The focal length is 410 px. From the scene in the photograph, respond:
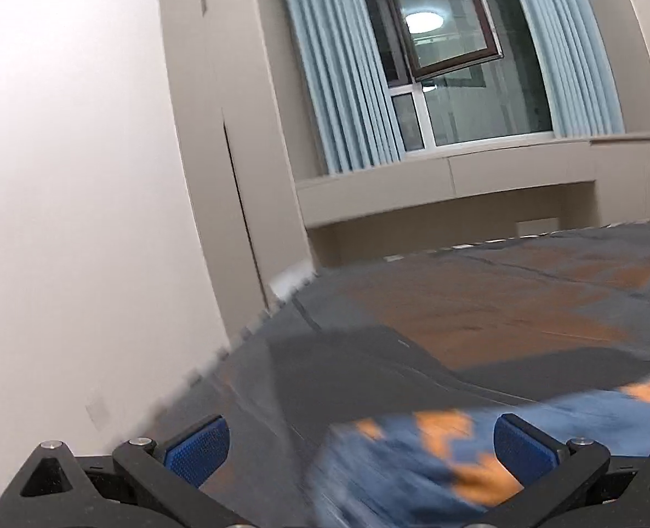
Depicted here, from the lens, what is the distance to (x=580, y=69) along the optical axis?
1796 millimetres

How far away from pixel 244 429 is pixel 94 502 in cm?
40.3

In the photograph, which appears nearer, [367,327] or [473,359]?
[473,359]

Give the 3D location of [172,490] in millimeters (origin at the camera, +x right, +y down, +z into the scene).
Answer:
(-33, 46, 72)

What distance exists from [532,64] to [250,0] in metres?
1.782

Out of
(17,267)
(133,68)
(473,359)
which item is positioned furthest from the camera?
(133,68)

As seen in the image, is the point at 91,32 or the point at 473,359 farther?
the point at 91,32

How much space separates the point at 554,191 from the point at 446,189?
0.783 m

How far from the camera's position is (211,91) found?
6.171 ft

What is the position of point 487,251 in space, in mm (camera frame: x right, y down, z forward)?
(465, -45, 1118)

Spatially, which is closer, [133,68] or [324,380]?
[324,380]

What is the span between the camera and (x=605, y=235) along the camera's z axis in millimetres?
1004

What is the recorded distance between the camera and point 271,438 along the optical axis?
40.2 cm

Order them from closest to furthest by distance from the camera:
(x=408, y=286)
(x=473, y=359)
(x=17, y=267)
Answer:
(x=473, y=359) < (x=408, y=286) < (x=17, y=267)

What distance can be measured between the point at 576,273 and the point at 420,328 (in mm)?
379

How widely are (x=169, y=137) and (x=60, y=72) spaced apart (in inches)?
28.69

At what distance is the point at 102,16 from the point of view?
4.753ft

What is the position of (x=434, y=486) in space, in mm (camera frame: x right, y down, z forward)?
(72, 148, 237)

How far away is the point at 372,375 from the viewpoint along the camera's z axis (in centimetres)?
50.1

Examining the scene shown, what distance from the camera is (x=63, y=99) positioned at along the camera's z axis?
1.271 m

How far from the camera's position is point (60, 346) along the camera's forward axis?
1156 millimetres

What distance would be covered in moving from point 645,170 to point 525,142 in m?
0.619

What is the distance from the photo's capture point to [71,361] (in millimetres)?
1184
